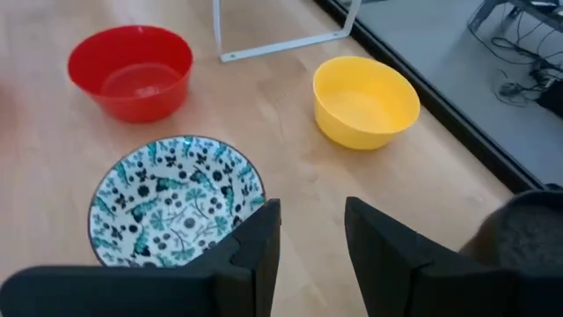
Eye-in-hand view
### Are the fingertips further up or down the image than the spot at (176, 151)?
down

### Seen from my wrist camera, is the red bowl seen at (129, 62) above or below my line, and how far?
4.6 cm up

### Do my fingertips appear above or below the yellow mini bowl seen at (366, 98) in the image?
below

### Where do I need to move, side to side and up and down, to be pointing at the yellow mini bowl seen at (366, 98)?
9.6 cm to the right and 0.3 cm up

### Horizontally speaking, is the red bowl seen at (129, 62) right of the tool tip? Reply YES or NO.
NO

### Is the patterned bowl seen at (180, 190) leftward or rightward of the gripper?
left

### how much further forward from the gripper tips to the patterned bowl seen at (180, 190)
about 13.0 cm

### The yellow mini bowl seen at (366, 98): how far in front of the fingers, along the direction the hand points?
about 27.3 cm

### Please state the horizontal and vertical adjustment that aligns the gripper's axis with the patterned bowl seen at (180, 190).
10.0 cm to the left and 5.7 cm down

